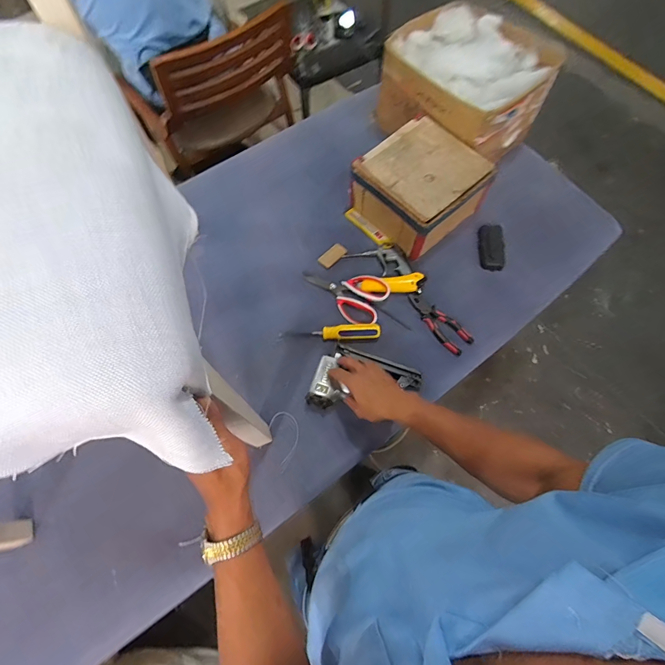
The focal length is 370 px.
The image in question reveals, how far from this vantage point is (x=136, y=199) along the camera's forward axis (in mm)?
309

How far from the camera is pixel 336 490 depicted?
1322 millimetres

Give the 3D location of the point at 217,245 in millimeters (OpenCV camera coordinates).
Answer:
(-249, -189, 802)

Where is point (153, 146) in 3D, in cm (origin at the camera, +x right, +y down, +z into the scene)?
(-76.0, -78.9, 156.2)

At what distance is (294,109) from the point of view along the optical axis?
5.444 ft

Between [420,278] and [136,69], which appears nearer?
[420,278]

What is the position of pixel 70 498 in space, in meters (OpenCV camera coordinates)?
(-0.478, 0.303, 0.672)

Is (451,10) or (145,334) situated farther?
(451,10)

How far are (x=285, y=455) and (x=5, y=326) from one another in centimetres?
51.4

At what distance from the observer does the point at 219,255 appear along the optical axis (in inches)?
31.34

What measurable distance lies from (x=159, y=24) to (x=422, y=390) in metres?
1.457

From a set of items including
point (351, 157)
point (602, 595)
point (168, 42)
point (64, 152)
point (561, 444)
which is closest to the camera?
point (602, 595)

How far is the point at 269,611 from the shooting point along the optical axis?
0.345 m

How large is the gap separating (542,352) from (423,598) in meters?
1.448

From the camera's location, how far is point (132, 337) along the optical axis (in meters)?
0.262

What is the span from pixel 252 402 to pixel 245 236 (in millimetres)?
365

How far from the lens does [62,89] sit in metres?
0.340

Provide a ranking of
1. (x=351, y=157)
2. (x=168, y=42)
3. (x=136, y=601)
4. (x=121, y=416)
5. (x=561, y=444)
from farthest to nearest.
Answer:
1. (x=561, y=444)
2. (x=168, y=42)
3. (x=351, y=157)
4. (x=136, y=601)
5. (x=121, y=416)

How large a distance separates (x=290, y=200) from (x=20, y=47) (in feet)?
1.748

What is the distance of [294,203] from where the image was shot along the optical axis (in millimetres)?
856

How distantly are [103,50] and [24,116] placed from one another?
4.904 ft

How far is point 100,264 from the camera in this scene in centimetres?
27.0

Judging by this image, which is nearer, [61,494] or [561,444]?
[61,494]
